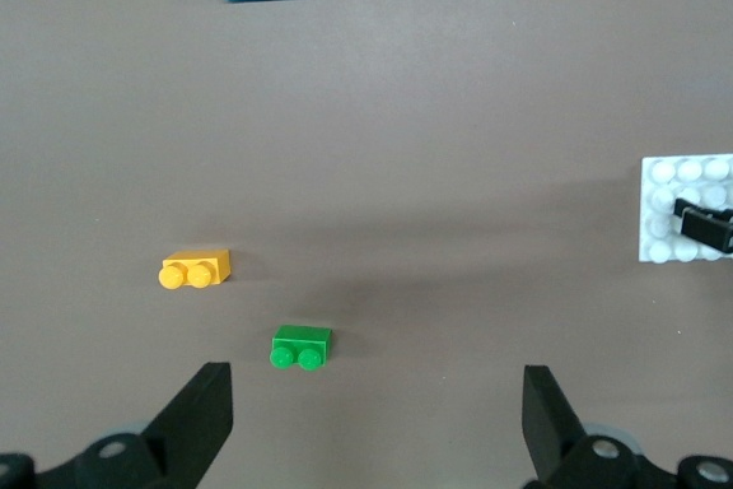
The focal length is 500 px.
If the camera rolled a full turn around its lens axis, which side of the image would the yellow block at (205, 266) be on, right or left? Left
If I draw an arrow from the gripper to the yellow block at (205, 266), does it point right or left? Left
